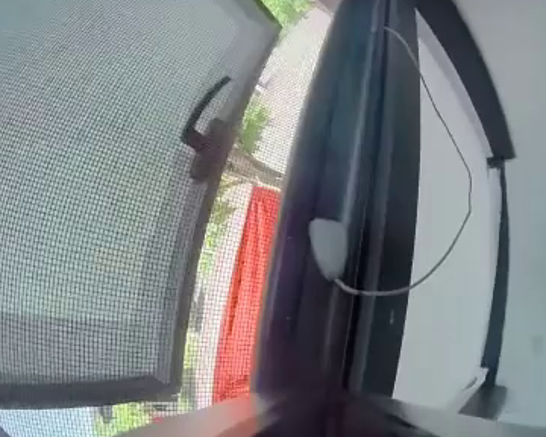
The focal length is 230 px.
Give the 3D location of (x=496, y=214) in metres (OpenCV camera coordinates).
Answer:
(0.781, -0.058, 0.583)

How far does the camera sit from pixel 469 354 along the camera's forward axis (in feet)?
1.285

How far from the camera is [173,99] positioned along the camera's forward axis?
0.391m

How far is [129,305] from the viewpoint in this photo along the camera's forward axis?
31.6 centimetres

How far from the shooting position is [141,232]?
13.62 inches

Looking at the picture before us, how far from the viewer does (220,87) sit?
0.369 m

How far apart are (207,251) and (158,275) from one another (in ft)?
0.285

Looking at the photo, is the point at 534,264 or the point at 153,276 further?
the point at 534,264

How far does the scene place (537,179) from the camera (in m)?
0.503

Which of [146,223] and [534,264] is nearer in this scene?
[146,223]

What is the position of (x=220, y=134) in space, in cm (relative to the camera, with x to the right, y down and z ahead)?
(-9.4, -14.7, 41.5)

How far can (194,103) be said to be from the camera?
420mm

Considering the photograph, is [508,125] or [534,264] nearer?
[534,264]

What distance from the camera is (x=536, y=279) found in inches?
16.17

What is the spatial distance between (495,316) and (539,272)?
21.9 centimetres

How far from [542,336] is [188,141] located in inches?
41.44

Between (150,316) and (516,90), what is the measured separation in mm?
1036
